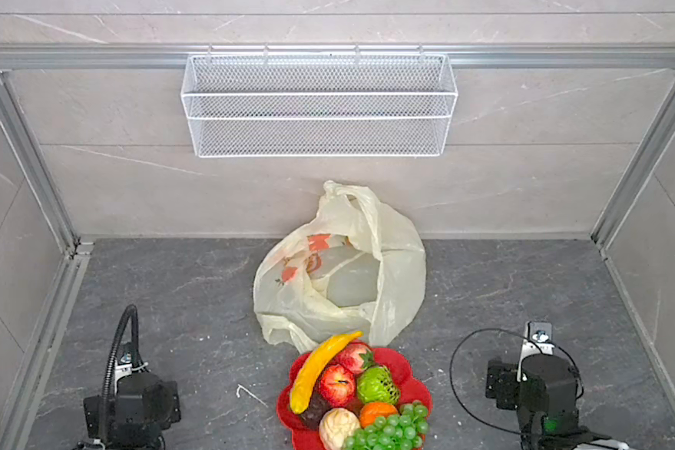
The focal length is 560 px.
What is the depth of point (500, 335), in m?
1.070
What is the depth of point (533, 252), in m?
1.214
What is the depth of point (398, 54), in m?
0.912
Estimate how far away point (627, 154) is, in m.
1.105
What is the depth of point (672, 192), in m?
1.060
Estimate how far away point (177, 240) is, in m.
1.221
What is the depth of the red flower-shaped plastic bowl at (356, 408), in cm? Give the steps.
Physical span ≈ 23.7 cm
Endpoints: (286, 383), (427, 434)
Apparent span = √((427 - 286)² + (434 - 383)²) = 150 px
Distance from the camera = focal length · physical span / apparent span = 560 · 23.7 / 150 = 88.5 cm
